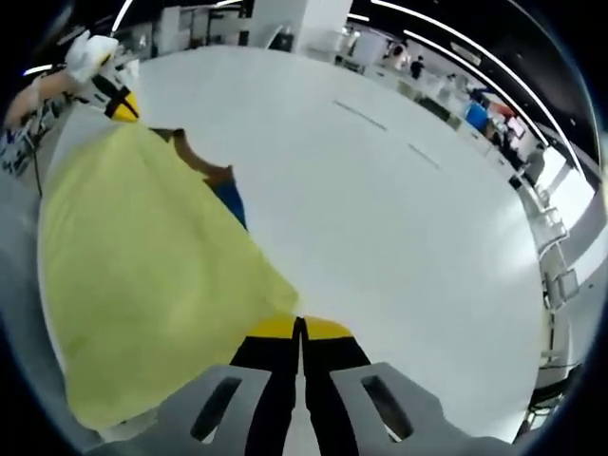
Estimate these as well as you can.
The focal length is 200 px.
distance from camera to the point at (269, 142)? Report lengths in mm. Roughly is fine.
222 millimetres.
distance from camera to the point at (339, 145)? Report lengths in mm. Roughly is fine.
249 millimetres.
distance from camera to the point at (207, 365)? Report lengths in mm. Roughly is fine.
88 millimetres.
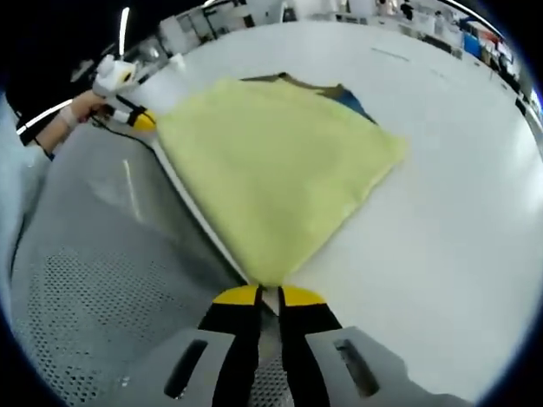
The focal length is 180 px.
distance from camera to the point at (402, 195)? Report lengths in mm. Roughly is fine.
127 millimetres.
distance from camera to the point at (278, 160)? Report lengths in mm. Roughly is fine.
173 millimetres.
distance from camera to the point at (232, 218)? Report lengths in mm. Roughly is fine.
157 millimetres.
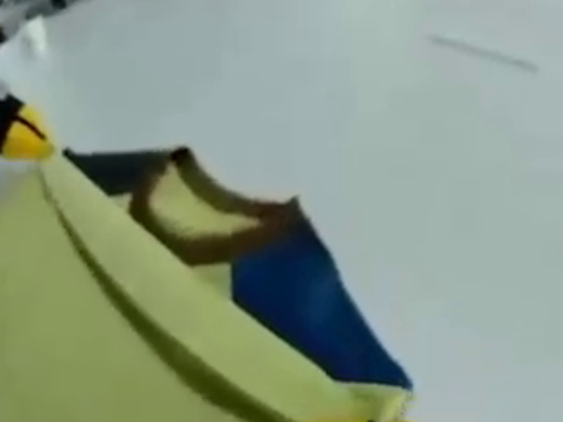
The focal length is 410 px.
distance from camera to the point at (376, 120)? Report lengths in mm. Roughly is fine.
304 millimetres.
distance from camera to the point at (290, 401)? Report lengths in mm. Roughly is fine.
148 millimetres.
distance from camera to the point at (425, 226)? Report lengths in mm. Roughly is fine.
214 millimetres.
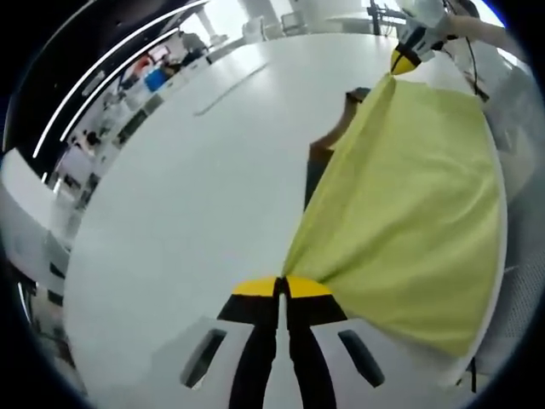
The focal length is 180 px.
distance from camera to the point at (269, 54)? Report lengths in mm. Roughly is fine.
507 millimetres.
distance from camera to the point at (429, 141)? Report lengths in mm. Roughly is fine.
147 millimetres.
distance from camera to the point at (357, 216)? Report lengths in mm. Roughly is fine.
138 millimetres.
